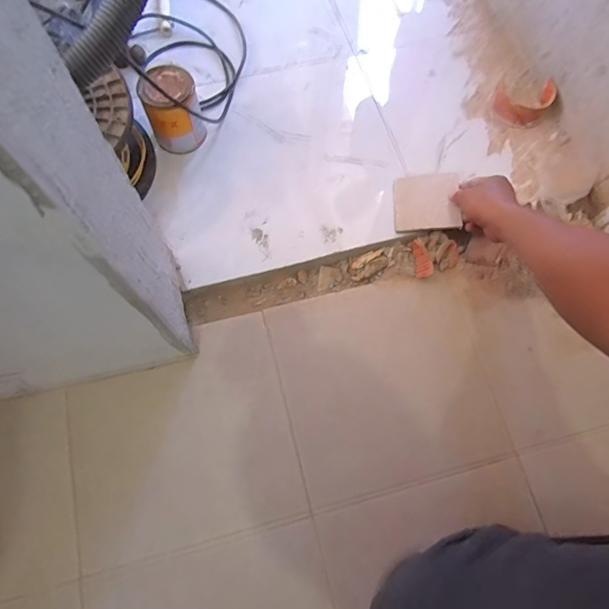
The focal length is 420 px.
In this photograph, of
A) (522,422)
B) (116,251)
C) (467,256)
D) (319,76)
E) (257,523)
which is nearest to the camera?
(116,251)

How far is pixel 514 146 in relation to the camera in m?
0.75

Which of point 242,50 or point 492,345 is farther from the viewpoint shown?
point 242,50

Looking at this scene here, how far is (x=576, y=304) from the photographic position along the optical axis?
0.41 metres

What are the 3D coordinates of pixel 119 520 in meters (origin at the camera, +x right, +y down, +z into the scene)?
(-0.249, 0.292, 0.564)

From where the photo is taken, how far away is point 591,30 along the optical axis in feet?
2.16

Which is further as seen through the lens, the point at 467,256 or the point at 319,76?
the point at 319,76

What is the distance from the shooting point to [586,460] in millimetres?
591

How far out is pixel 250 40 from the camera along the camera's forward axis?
0.81 meters

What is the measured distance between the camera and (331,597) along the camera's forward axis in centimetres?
53.8

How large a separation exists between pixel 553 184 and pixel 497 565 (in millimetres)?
728

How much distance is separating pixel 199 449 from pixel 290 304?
0.25 meters

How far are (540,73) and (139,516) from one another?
1.00 meters

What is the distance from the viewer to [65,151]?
0.896 ft

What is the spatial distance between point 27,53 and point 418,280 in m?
0.56

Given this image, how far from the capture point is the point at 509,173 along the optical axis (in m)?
0.72

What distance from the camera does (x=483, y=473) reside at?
591mm

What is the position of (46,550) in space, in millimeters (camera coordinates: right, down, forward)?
(-337, 322, 546)

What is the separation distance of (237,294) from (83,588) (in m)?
0.44

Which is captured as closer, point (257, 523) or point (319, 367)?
point (257, 523)

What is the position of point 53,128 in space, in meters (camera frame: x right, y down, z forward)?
(-0.157, -0.110, 0.261)

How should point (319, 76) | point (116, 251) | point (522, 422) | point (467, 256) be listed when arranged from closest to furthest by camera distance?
point (116, 251), point (522, 422), point (467, 256), point (319, 76)

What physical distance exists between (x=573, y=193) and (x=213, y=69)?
0.69 meters
